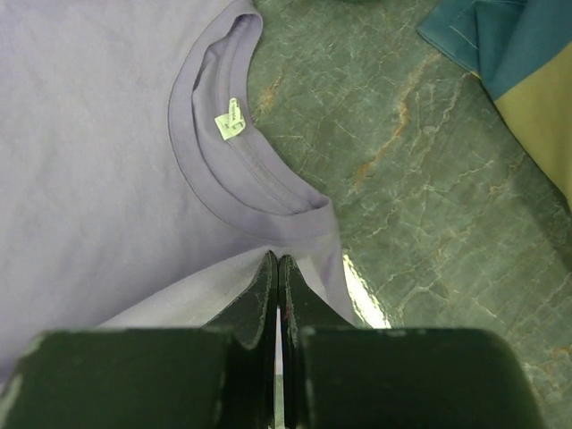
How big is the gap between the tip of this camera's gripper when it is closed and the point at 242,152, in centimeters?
15.1

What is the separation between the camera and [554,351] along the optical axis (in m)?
0.267

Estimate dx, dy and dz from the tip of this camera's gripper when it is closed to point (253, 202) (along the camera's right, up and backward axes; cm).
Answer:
(-2.3, 3.1, -12.9)

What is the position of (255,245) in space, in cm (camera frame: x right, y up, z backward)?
(-2.3, -2.4, -27.7)

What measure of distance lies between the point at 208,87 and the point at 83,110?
0.109 m

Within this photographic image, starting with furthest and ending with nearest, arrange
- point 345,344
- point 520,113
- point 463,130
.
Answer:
point 463,130
point 520,113
point 345,344

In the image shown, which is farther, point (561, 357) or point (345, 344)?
point (561, 357)

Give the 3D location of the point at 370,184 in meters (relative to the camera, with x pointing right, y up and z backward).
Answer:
(0.070, 0.025, -0.282)

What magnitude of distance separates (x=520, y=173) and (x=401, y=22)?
0.160m

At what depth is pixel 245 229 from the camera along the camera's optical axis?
0.278 metres

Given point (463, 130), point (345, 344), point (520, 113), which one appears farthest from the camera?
point (463, 130)

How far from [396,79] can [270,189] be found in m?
0.141

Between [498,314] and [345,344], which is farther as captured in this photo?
[498,314]

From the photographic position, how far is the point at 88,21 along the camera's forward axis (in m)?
0.300

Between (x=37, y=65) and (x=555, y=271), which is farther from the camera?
(x=37, y=65)

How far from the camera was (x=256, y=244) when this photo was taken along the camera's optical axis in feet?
0.910

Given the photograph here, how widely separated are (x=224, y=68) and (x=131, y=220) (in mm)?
147

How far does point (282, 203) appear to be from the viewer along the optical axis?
0.274m

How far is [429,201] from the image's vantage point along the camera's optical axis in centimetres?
28.0

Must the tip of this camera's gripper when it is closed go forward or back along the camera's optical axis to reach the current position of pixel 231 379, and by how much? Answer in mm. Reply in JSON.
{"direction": "back", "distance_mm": 110}

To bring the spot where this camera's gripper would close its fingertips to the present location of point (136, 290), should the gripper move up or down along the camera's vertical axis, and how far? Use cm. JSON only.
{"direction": "down", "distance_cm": 4.0}

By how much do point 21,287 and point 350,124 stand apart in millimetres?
299

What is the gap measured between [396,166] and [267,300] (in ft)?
0.720

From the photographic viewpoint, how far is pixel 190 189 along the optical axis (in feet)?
0.931

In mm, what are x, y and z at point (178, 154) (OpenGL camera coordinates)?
(-87, 50, -287)

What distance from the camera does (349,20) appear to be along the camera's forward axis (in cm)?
29.5

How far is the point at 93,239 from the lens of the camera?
0.282 meters
